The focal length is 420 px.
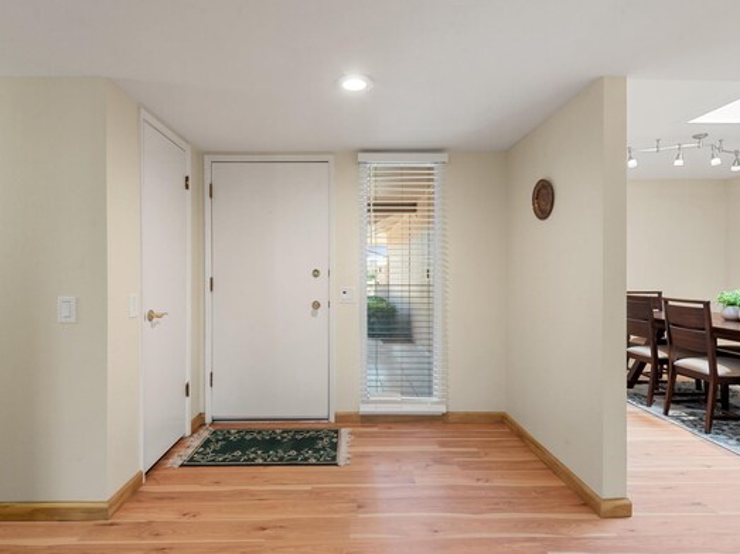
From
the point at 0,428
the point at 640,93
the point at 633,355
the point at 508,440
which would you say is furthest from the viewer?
the point at 633,355

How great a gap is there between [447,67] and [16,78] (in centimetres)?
215

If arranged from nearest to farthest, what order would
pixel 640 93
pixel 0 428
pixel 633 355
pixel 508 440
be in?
pixel 0 428 → pixel 640 93 → pixel 508 440 → pixel 633 355

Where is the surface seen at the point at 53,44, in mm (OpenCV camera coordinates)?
(-1371, -1005, 1758)

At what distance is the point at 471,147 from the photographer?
3.39 metres

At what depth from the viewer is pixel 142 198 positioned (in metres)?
2.42

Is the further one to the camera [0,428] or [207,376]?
[207,376]

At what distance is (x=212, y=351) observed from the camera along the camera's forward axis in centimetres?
338

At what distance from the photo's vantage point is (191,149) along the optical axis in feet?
10.5

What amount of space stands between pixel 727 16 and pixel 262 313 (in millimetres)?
3128

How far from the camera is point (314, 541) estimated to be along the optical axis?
6.26 ft

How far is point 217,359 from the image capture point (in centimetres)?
338

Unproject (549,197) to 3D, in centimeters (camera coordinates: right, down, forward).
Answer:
(114, -51, 273)

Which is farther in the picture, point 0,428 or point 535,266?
point 535,266

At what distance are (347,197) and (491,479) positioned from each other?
2281mm

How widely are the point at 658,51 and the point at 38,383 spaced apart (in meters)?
3.35

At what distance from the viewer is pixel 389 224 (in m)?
3.50

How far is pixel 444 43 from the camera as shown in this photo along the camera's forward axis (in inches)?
72.1

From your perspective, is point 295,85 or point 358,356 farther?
point 358,356

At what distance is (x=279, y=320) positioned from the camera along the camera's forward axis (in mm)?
3411

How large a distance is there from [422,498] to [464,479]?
35 cm

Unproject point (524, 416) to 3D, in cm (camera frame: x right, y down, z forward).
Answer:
(114, 104, 316)

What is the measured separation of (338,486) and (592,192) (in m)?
2.15
